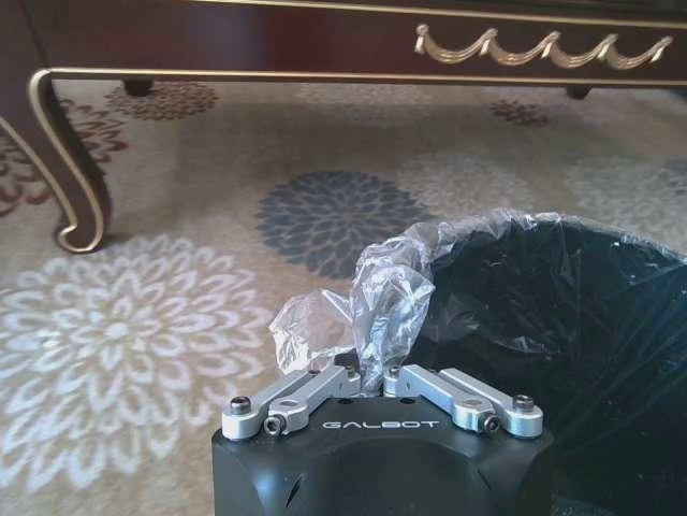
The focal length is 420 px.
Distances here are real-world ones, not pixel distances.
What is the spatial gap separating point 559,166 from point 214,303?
96.5 centimetres

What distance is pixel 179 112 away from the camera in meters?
1.15

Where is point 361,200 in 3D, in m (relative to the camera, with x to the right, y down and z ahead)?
(0.035, -0.138, 0.927)

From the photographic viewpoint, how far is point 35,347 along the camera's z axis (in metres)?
0.60

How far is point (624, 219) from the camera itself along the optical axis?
38.15 inches

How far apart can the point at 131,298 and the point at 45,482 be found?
0.28m

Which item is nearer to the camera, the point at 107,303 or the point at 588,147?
the point at 107,303

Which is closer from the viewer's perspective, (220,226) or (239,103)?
(220,226)

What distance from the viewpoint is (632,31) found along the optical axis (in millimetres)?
646

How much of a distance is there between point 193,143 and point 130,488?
2.615 ft

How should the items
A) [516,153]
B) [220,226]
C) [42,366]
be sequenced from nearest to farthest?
[42,366] → [220,226] → [516,153]

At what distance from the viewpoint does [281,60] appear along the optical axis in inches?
22.93

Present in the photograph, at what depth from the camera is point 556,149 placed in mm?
1203

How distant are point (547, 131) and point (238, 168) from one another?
0.94m

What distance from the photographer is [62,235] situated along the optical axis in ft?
2.33

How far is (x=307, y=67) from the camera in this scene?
595 millimetres

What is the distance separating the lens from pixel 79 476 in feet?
1.58

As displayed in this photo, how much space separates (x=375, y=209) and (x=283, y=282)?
0.28 meters

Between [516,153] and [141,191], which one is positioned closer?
[141,191]

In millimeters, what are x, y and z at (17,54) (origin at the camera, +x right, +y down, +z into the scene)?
(-404, -258, 517)

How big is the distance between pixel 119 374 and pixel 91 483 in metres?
0.14

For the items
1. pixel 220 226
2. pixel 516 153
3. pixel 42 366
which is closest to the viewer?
pixel 42 366

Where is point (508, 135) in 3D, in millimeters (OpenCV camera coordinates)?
(483, -378, 1249)
